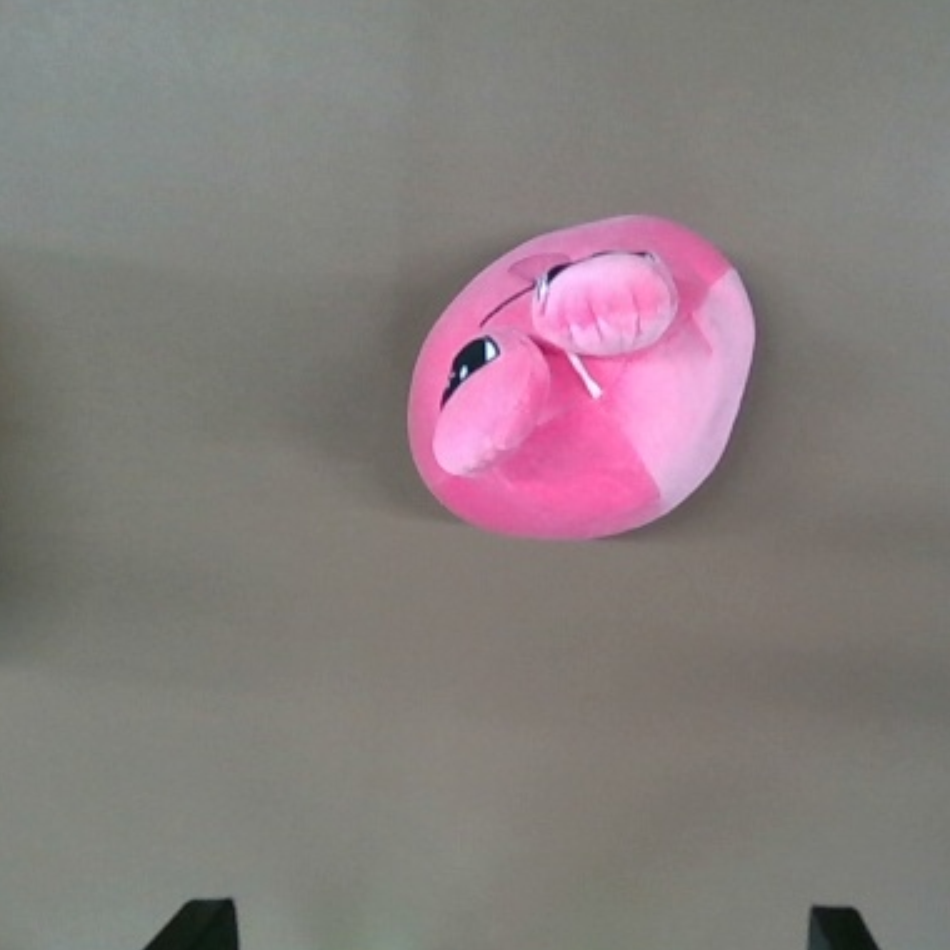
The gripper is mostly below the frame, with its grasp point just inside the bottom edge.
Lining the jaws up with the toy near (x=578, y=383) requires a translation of 0.5 centimetres right and 11.1 centimetres up.
